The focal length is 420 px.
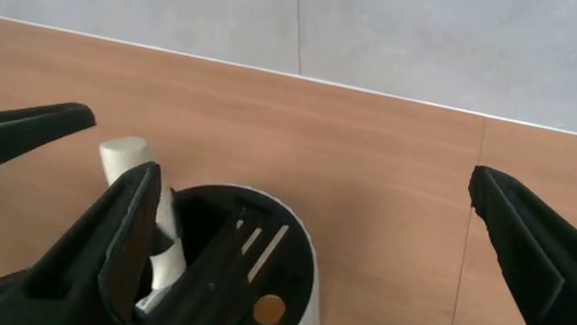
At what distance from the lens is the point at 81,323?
0.262ft

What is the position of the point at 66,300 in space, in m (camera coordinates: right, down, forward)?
(-0.044, 0.028, 0.081)

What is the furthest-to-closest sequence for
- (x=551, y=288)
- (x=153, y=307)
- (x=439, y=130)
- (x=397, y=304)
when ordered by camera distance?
(x=439, y=130)
(x=397, y=304)
(x=153, y=307)
(x=551, y=288)

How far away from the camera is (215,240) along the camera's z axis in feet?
0.949

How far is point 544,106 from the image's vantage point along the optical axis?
58.0cm

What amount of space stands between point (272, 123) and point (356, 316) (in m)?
0.351

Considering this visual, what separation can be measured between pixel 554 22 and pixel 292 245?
17.69 inches

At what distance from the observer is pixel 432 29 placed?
57.3 cm

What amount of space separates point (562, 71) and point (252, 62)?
18.64 inches

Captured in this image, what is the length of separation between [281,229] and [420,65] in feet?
1.391

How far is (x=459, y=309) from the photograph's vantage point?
1.459 feet

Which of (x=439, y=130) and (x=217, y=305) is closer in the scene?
(x=217, y=305)

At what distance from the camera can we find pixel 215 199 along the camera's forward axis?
1.025 ft

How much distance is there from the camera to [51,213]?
578 mm

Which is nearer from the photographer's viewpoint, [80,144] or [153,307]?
[153,307]

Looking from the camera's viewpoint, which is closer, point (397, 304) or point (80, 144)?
point (397, 304)

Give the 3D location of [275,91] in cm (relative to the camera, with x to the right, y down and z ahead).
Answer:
(-2.4, -12.4, 73.6)

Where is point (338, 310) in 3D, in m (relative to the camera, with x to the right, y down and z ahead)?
(0.056, 0.165, 0.453)

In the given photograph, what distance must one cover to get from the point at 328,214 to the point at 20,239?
1.359ft

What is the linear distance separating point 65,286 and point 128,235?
0.065 ft

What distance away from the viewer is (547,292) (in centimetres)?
9.0

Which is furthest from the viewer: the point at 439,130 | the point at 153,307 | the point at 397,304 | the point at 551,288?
the point at 439,130

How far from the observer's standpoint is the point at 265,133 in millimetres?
673
